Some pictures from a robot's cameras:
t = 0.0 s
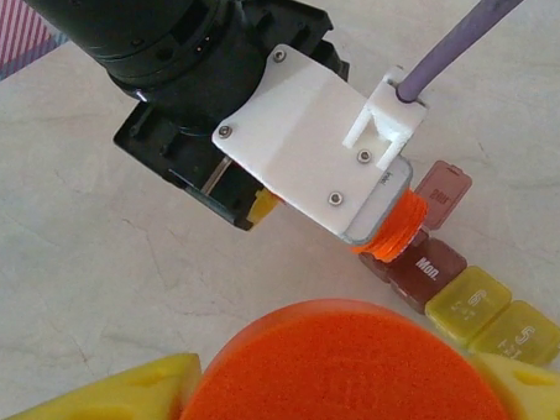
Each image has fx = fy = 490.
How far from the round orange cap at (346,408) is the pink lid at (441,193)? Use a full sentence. The Euclidean distance from the pink lid at (441,193) to the round orange cap at (346,408) measures 24 cm.
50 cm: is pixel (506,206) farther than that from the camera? No
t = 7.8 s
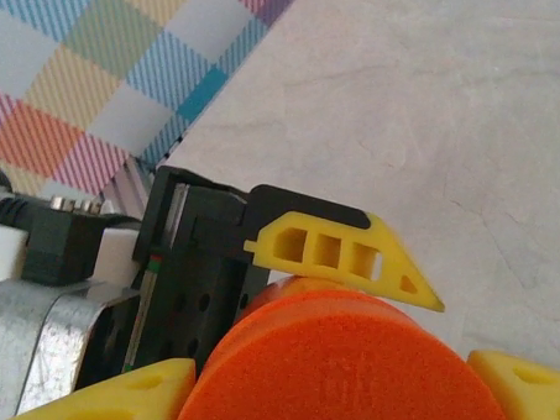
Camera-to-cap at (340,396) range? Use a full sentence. From where the picture was taken, the cap at (340,396) is about 6 cm away.
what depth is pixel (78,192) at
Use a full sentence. Along the camera's viewing axis, pixel (78,192) is 70 cm out.
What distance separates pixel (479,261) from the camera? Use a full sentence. The z-distance from the camera to pixel (479,261) is 34 cm.
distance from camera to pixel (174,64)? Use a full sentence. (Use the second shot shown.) The distance between the camera and pixel (174,64) comes out to 65 cm.
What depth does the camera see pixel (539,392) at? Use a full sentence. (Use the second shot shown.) The distance between the lens and pixel (539,392) is 7 cm.
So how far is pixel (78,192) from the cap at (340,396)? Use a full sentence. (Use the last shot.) From pixel (78,192) to the cap at (340,396) it is 71 cm.
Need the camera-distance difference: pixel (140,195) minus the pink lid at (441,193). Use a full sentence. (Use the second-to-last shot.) Seen from the camera, pixel (140,195) lies further off than the pink lid at (441,193) by about 11 cm.
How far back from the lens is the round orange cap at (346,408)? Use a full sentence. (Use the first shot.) Looking through the camera, the round orange cap at (346,408) is about 6 cm away.
